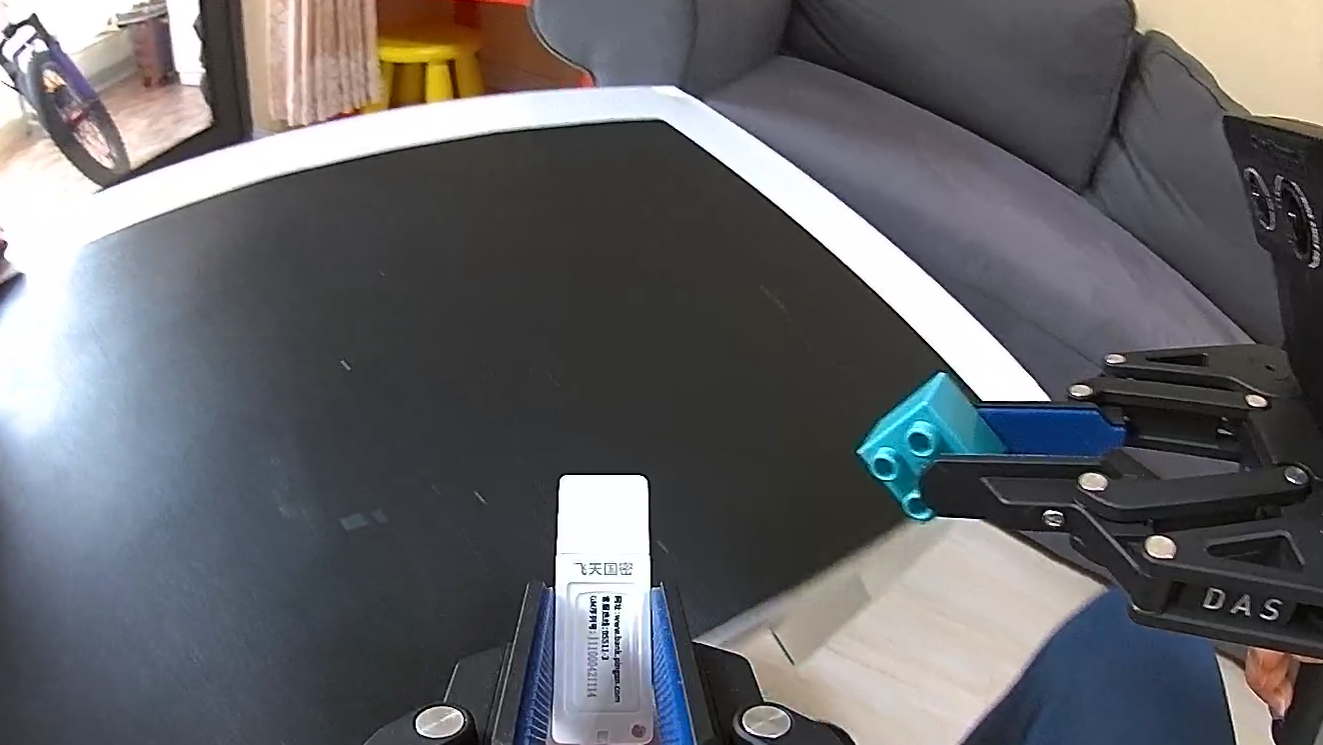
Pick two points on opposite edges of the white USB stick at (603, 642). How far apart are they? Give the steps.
Real size ≈ 5.6 cm
Edges: (603, 476), (603, 744)
Size in the image = 744 - 476 = 268 px
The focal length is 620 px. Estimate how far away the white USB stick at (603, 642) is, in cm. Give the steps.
Depth = focal length × real size / size in the image = 620 × 5.6 / 268 = 13.0 cm
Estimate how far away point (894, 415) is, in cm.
16.1
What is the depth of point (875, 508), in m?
0.28
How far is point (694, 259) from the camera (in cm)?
38.7
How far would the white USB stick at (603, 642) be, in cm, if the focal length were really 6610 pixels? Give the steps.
Depth = focal length × real size / size in the image = 6610 × 5.6 / 268 = 138.1 cm
